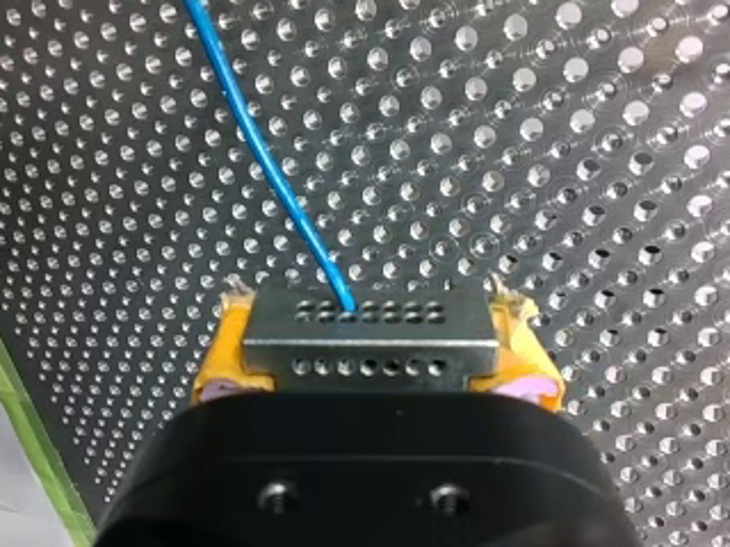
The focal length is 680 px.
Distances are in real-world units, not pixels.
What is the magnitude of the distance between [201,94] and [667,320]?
24.3 centimetres

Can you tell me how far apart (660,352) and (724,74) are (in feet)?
0.396

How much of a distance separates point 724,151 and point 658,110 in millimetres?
29

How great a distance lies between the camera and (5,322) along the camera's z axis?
0.502 metres

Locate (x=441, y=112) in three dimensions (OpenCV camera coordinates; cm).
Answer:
(3.3, -6.9, 29.6)

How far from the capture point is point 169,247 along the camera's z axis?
399 mm

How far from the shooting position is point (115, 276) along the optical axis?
1.412 ft

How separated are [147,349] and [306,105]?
0.711ft

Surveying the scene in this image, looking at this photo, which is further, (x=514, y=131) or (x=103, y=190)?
(x=103, y=190)

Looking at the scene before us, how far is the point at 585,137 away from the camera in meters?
0.277

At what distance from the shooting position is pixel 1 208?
1.461ft

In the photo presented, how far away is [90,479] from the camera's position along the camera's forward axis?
1.824 ft

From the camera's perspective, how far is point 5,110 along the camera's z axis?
40.4 centimetres

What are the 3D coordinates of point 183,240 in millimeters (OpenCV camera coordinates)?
(-103, -19, 392)

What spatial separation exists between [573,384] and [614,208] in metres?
0.092

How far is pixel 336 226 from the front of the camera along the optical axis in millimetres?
344

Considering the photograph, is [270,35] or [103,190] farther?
[103,190]

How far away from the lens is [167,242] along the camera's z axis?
399 millimetres

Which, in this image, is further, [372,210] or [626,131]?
[372,210]

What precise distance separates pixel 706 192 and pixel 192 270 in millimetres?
270

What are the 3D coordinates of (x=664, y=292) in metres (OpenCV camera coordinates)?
(0.127, 0.008, 0.291)
